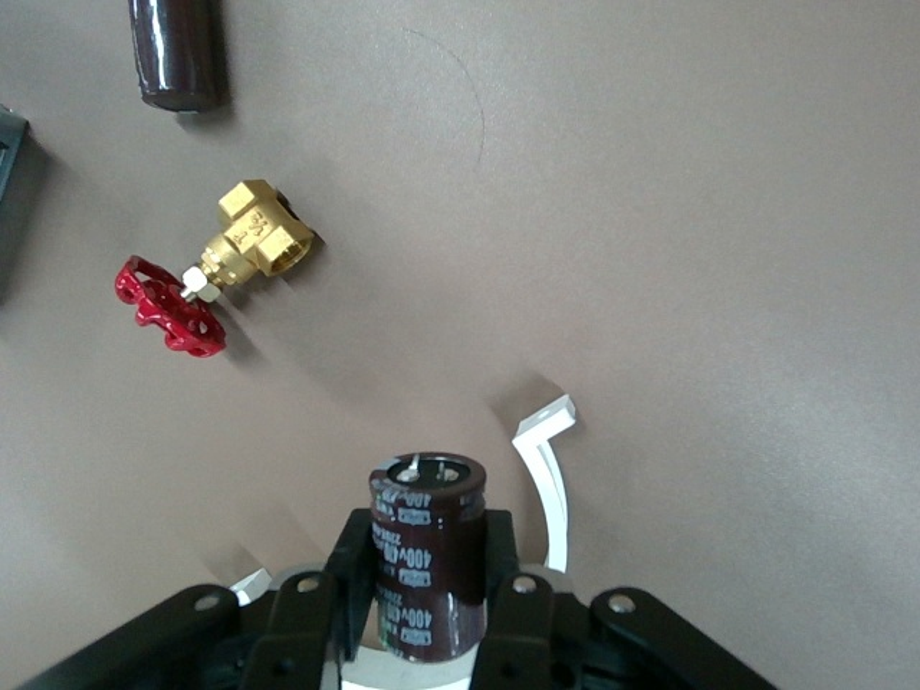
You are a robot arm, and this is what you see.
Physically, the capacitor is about 5.2cm in length.
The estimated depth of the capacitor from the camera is 13.2cm.
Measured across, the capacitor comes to 2.7cm.
